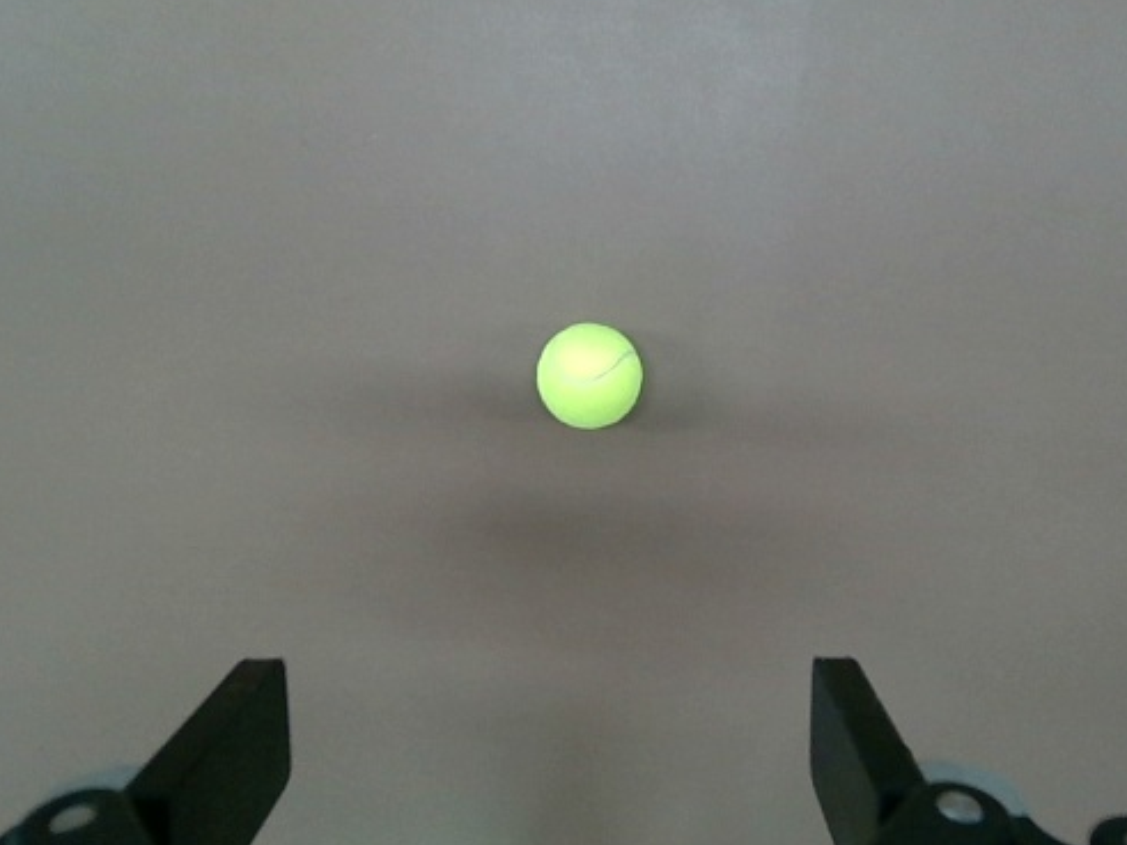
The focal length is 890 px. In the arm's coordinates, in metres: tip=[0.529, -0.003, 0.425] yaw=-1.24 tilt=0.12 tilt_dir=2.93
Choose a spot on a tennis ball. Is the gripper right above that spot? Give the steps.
Tennis ball: pixel (588, 375)
Spot straight below the gripper: (631, 314)
Gap right in the picture ≈ -0.024 m
Gap up in the picture ≈ -0.028 m
Picture right, in the arm's axes = (cos(yaw), sin(yaw)) = (cos(-1.24), sin(-1.24)) = (0.325, -0.946)
Picture up, in the arm's axes = (-sin(yaw), cos(yaw)) = (0.946, 0.325)
Move = gap right · picture right + gap up · picture up = -0.024 · (0.325, -0.946) + (-0.028) · (0.946, 0.325) = (-0.034, 0.014) m
New position = tip + move = (0.529, -0.003) + (-0.034, 0.014) = (0.495, 0.011) m
Distance to move = √((-0.034)² + 0.014²) = 0.037 m
Lined up (within 0.02 m)? 0.037 ≥ 0.02, so no
